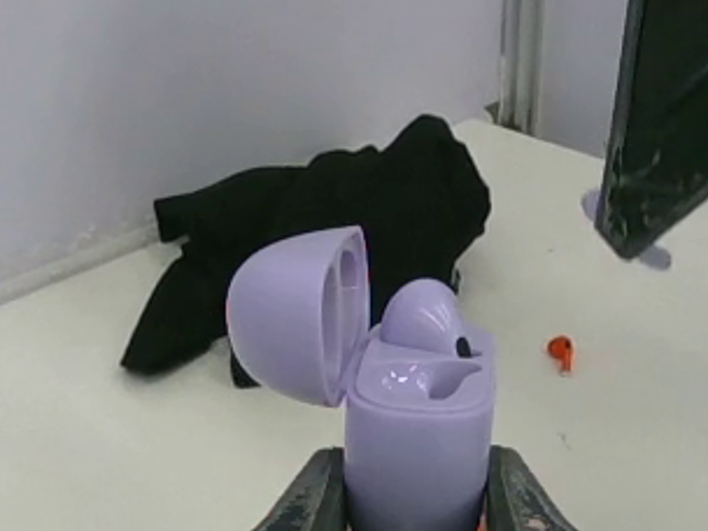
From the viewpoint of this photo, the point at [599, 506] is 47 cm away.
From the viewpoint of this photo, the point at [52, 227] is 71 cm away.
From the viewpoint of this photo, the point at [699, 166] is 22 cm away.
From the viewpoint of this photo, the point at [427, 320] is 13 cm away.
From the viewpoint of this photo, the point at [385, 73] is 89 cm away.
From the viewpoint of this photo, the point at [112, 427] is 55 cm away.
